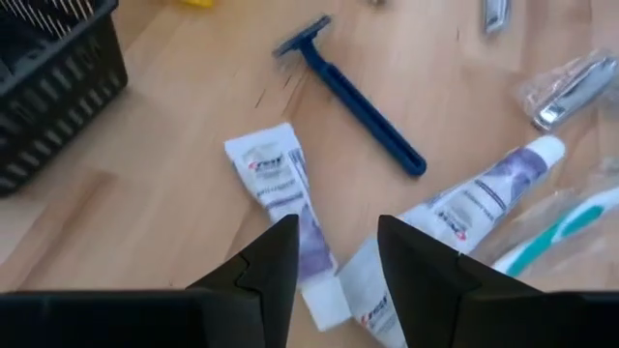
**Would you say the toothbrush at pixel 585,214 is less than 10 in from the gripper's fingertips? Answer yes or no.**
yes

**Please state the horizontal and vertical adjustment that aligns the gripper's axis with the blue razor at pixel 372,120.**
0.9 in to the right, 1.0 in up

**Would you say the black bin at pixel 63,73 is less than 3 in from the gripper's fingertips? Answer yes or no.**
no

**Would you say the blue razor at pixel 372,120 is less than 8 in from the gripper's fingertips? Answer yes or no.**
yes

